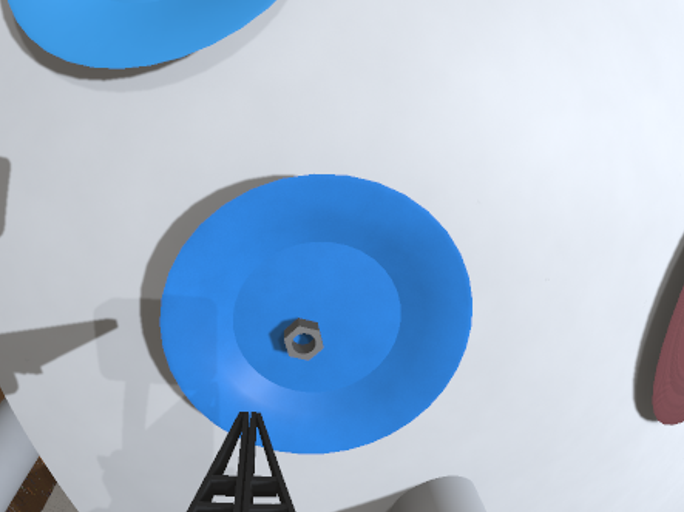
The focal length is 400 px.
Q1. Could you estimate how far the point at x=20, y=492 is from the camera?
A. 124.3cm B. 60.1cm
A1. A. 124.3cm

Q2. What distance is the nut at x=303, y=349 from the camera at?
A. 75.2cm B. 21.3cm C. 40.0cm
A2. B. 21.3cm

Q3. What's the distance from my viewpoint to the plate at x=334, y=279?
A. 11.6cm B. 37.9cm C. 20.9cm
A3. C. 20.9cm

Q4. The point at x=568, y=449 — depth?
A. 65.3cm B. 13.7cm C. 29.9cm
A4. C. 29.9cm

Q5. What's the spatial distance between the nut at x=303, y=349 and the point at x=20, y=492?
A. 315.0cm B. 217.6cm C. 660.1cm D. 456.0cm
A5. B. 217.6cm

Q6. Next, the distance between the point at x=323, y=269 and the point at x=568, y=449.
A. 15.1cm B. 29.8cm
A6. B. 29.8cm

